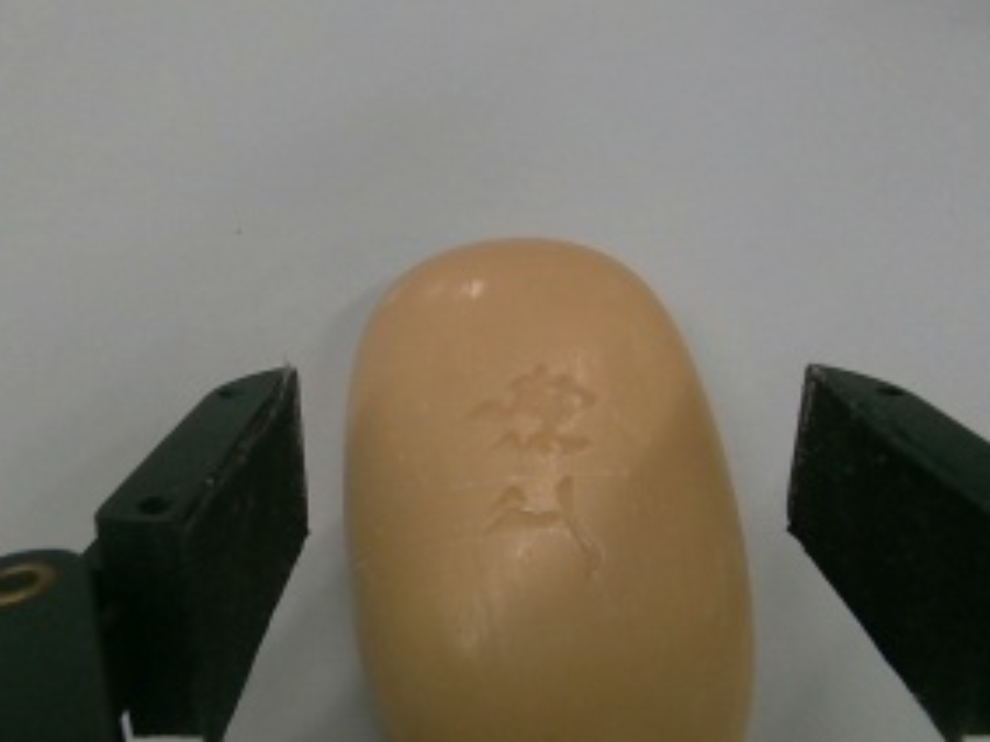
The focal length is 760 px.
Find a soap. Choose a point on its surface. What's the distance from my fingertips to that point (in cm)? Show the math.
Where the fingertips would meet: at (533, 425), depth ≈ 11.4 cm
Soap: at (547, 558), depth ≈ 10.2 cm
Forward = object depth - fingertip depth = 10.2 - 11.4 = -1.2 cm
Right of the fingertips ≈ 0.1 cm
Down from the fingertips ≈ 1.7 cm
Straight-line distance = √(forward² + right² + down²) = √((-1.2)² + 0.1² + 1.7²) = 2.1 cm
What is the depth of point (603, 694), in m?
0.10
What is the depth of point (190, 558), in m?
0.07
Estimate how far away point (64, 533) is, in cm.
12.9
